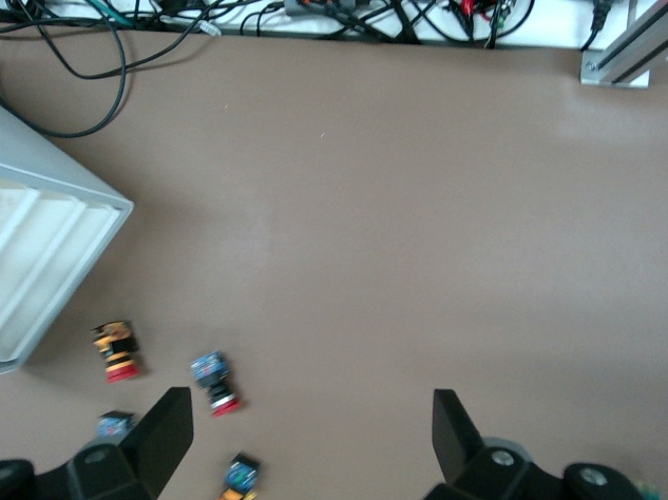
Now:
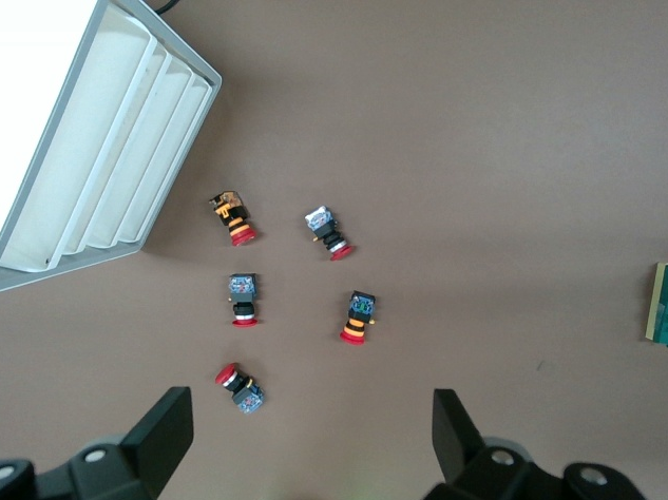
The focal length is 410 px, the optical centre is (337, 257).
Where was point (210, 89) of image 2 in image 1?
[116, 213]
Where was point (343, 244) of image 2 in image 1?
[231, 397]
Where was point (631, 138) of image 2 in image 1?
[575, 321]
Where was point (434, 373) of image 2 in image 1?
out of view
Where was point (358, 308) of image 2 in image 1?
[235, 478]
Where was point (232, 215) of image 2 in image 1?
[114, 349]
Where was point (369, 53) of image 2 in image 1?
[288, 195]
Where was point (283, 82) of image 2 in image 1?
[195, 214]
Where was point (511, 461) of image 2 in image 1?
on the gripper
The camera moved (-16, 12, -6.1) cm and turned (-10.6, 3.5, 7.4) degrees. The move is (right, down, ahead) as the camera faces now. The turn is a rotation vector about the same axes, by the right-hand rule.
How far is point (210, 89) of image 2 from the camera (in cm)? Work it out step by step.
Match in image 1: (116, 213)
Lens distortion: small
With the camera's turn undone = (116, 213) rotated by (10.6, -3.5, -7.4) degrees = (65, 164)
Shift in x = 65 - 210 = -145 px
Pixels from centre = 65 - 337 = -272 px
Depth = (focal length * move right - pixels from centre * move ahead) / shift = (410 * (-16) - (-272) * (-6.1)) / (-145) = (-6560 - 1659.2) / (-145) = -8219.2 / (-145) = 56.7 cm
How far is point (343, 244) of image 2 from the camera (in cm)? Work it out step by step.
Match in image 1: (231, 397)
Lens distortion: small
With the camera's turn undone = (231, 397) rotated by (10.6, -3.5, -7.4) degrees = (223, 332)
Shift in x = 223 - 343 = -120 px
Pixels from centre = 223 - 337 = -114 px
Depth = (focal length * move right - pixels from centre * move ahead) / shift = (410 * (-16) - (-114) * (-6.1)) / (-120) = (-6560 - 695.4) / (-120) = -7255.4 / (-120) = 60.5 cm
